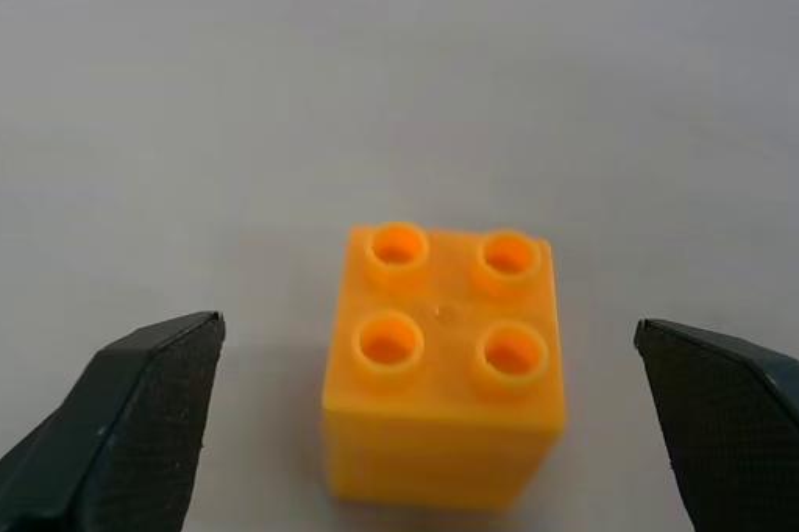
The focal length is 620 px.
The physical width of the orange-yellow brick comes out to 3.3 centimeters.
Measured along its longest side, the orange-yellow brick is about 4.6 centimeters.
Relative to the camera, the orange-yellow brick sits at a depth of 8.7 centimeters.
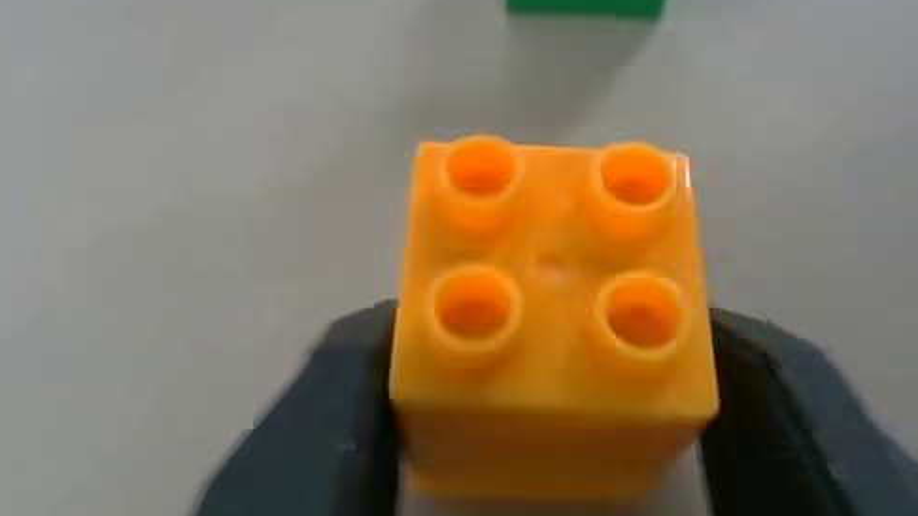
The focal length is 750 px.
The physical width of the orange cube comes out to 3.3 centimeters.
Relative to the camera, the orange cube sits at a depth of 7.8 centimeters.
